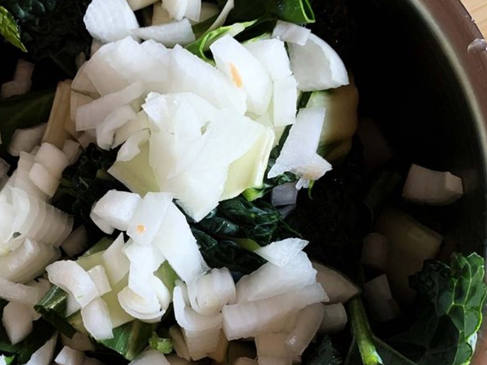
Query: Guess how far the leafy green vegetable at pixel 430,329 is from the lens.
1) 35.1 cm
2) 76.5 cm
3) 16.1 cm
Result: 1) 35.1 cm
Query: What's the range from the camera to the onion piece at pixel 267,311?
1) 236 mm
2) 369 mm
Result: 2) 369 mm
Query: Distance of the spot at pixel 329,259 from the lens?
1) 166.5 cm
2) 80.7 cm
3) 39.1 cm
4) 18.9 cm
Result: 3) 39.1 cm
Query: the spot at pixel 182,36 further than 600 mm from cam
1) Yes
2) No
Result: 2) No
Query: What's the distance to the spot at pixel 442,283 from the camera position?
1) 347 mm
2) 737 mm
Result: 1) 347 mm
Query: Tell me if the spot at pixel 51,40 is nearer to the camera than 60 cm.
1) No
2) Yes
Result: 2) Yes
